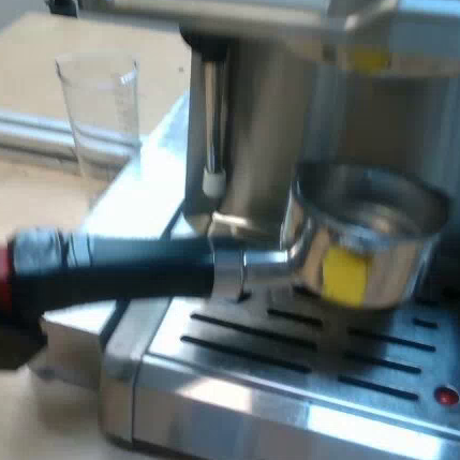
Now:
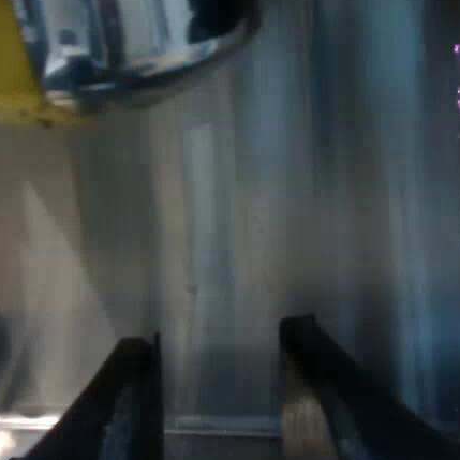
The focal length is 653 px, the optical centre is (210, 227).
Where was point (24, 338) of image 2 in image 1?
[249, 175]
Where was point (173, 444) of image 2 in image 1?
hidden
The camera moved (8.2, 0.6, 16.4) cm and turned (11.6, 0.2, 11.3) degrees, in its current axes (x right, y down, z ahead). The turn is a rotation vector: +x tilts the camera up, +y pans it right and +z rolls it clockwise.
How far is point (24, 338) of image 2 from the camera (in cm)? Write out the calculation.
Match in image 1: (249, 175)
Lens distortion: small
Without the rotation = (249, 175) rotated by (-11.6, -0.2, -11.3) degrees = (249, 300)
Shift in x = 249 − 24 = 225 px
Pixels from centre = 249 − 210 = 39 px
Depth = (focal length × move right − pixels from centre × move ahead) / shift = (653 × 8.2 − 39 × 16.4) / 225 = (5354.6 − 639.6) / 225 = 4715 / 225 = 21.0 cm
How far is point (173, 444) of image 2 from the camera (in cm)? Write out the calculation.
Match in image 1: hidden, so can't triangulate
Depth by eye ≈ 20.7 cm
